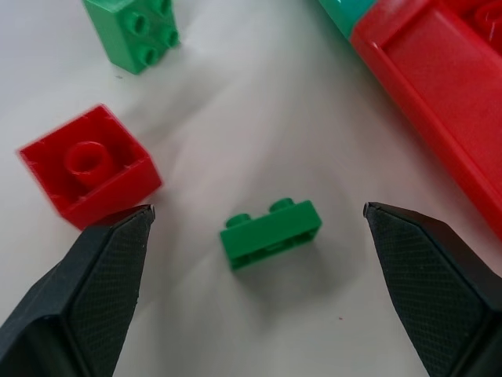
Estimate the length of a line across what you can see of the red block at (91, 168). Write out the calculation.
Real span ≈ 3.1 cm
Endpoints: (46, 194), (138, 143)
Span in pixels = √((138 - 46)² + (194 - 143)²) = 105 px
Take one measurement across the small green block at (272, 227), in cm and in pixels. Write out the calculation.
Real span ≈ 3.2 cm
Endpoints: (223, 247), (316, 211)
Span in pixels = √((316 - 223)² + (247 - 211)²) = 100 px
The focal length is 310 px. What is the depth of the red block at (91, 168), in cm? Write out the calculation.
Distance = focal length × real span / span in pixels = 310 × 3.1 / 105 = 9.2 cm
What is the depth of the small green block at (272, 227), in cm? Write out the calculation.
Distance = focal length × real span / span in pixels = 310 × 3.2 / 100 = 9.9 cm
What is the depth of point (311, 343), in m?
0.098
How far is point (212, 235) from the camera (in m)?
0.115
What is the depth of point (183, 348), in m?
0.098
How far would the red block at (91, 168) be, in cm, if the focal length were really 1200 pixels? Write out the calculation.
Distance = focal length × real span / span in pixels = 1200 × 3.1 / 105 = 35.4 cm
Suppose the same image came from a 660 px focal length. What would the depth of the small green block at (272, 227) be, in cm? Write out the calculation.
Distance = focal length × real span / span in pixels = 660 × 3.2 / 100 = 21.1 cm
